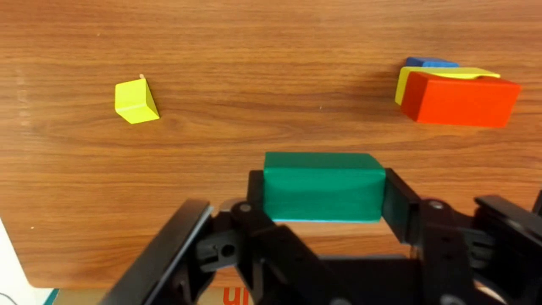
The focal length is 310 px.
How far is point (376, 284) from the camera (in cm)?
8.5
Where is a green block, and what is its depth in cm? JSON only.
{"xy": [322, 187], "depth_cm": 15.2}
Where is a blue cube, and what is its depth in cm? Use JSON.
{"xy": [415, 62], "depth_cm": 26.4}
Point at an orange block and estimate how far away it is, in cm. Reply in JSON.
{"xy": [443, 100], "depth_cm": 20.4}
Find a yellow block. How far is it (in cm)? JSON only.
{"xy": [134, 102], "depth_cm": 27.3}
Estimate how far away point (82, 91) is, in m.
0.289
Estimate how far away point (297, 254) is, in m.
0.088
